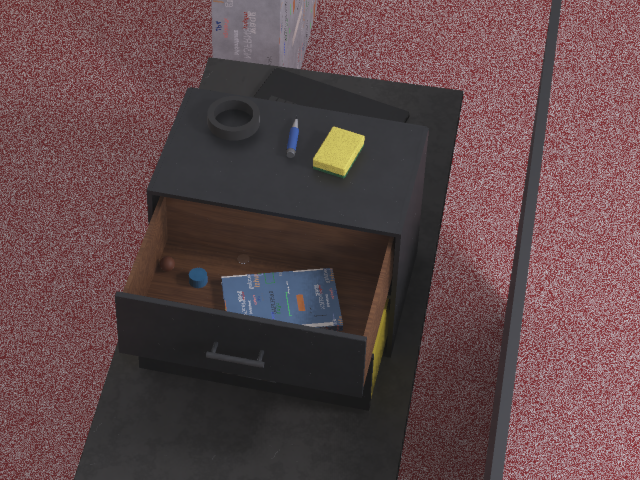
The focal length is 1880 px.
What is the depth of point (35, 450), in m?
4.398
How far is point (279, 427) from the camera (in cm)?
355.6
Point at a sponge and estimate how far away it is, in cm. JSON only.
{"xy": [338, 152], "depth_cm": 353.9}
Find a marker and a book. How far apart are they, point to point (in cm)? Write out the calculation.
Marker: pixel (292, 139), depth ≈ 357.3 cm
Book: pixel (286, 297), depth ≈ 351.8 cm
Gap across the image ≈ 29.9 cm
Depth gap = 357.3 − 351.8 = 5.5 cm
Distance = √(gap across the image² + depth gap²) = √(29.9² + 5.5²) = 30.4 cm
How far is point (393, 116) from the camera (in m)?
4.147
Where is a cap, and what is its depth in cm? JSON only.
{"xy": [198, 278], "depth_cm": 354.0}
